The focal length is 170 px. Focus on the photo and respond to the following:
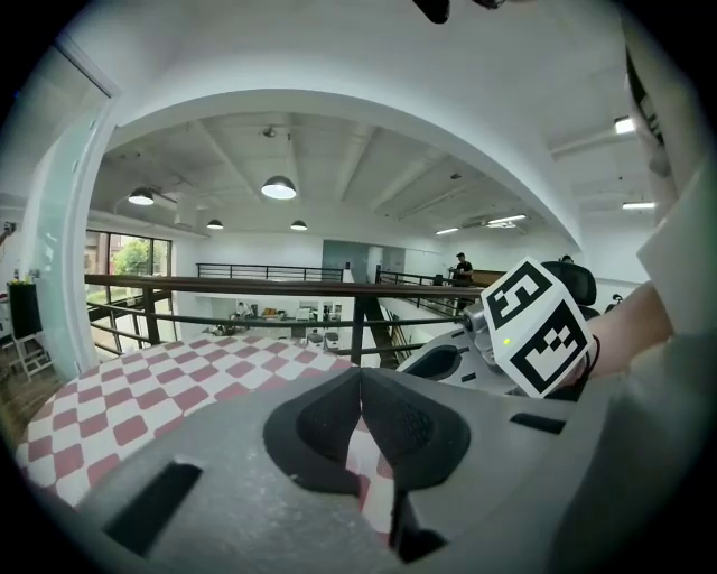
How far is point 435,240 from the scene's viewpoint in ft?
23.584

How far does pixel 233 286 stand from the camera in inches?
30.69

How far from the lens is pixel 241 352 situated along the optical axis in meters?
0.514

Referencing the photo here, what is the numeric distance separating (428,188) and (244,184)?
5.270m

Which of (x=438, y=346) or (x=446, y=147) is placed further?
(x=446, y=147)

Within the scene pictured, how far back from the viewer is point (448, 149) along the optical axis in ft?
3.675

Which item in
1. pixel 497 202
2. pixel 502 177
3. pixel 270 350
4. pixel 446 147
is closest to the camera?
pixel 270 350

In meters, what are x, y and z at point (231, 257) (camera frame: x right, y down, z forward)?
(-5.083, -1.072, 5.804)

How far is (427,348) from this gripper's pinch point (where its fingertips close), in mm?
119

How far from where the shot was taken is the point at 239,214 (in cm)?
540.1

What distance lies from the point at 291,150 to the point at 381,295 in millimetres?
3827

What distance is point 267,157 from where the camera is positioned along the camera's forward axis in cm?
308.7

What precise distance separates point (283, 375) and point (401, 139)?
3.823 meters

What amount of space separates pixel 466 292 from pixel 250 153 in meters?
4.674

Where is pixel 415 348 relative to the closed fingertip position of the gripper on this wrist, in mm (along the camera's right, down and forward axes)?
(372, 384, 983)

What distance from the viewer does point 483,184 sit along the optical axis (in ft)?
10.731

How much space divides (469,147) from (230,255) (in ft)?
25.172

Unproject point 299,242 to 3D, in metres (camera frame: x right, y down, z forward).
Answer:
(-2.353, -1.641, 6.414)

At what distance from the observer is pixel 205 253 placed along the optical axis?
5468 millimetres

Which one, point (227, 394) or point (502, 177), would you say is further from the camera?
point (502, 177)

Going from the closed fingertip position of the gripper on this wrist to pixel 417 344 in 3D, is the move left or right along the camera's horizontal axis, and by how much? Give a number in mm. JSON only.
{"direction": "right", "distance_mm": 392}

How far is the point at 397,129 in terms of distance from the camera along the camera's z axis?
39.42 inches

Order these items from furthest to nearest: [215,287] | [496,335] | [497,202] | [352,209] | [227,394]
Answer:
[352,209]
[497,202]
[215,287]
[227,394]
[496,335]

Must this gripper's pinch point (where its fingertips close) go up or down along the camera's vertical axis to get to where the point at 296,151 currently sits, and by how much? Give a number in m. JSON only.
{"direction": "up", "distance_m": 3.004}

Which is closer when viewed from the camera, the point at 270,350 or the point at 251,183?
the point at 270,350

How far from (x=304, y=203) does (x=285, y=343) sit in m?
6.494

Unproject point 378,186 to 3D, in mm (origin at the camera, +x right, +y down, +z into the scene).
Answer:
(561, -2933, 4692)
